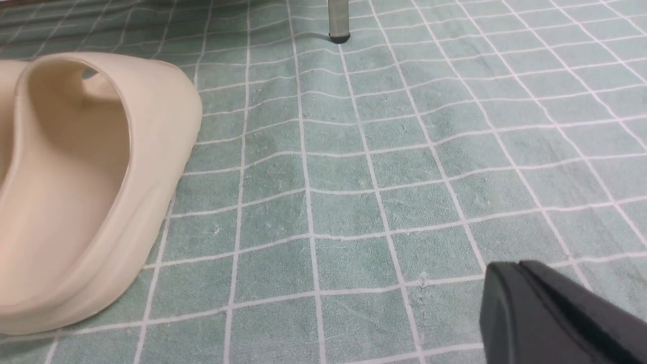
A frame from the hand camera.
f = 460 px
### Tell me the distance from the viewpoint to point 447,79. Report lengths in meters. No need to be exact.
approx. 0.40 meters

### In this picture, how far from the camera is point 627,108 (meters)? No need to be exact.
approx. 0.35 meters

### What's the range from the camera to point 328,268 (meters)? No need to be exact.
approx. 0.27 meters

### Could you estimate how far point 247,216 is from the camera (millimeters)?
approx. 309 millimeters

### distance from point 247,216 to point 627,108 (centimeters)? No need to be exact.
approx. 30 centimeters

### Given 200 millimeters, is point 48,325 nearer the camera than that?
nope

